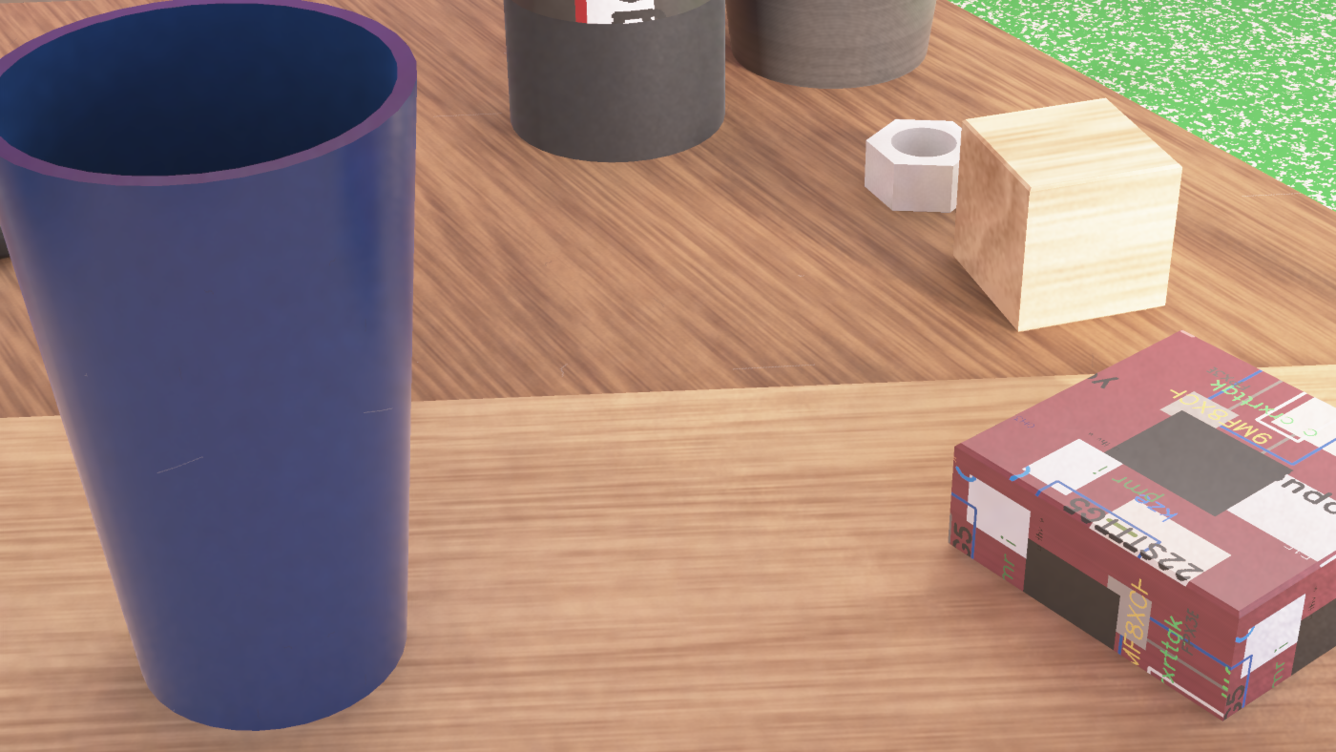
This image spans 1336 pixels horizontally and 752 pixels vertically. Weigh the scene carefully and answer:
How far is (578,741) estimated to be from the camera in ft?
1.22

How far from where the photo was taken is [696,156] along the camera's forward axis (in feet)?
1.94

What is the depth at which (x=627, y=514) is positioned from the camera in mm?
427

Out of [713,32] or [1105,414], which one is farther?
[713,32]

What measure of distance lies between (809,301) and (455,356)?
0.282ft

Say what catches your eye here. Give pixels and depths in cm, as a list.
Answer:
- nut (914, 165): 55.5 cm
- cube (1065, 213): 49.7 cm

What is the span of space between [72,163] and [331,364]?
61 mm

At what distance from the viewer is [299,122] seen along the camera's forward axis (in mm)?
370

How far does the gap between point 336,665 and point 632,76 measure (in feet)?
0.80

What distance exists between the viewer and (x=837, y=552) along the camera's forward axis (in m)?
0.42

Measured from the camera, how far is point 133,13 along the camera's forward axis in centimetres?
36.0

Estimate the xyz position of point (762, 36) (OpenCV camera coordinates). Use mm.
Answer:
(27, -96, 623)

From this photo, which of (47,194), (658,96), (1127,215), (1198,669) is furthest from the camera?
(658,96)

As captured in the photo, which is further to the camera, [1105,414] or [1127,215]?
[1127,215]

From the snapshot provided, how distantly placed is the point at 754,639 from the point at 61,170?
15.2 cm

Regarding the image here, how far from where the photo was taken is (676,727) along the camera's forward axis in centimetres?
37.5

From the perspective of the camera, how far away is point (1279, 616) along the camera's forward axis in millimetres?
370

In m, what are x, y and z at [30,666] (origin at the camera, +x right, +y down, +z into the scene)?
(-0.114, 0.052, 0.391)
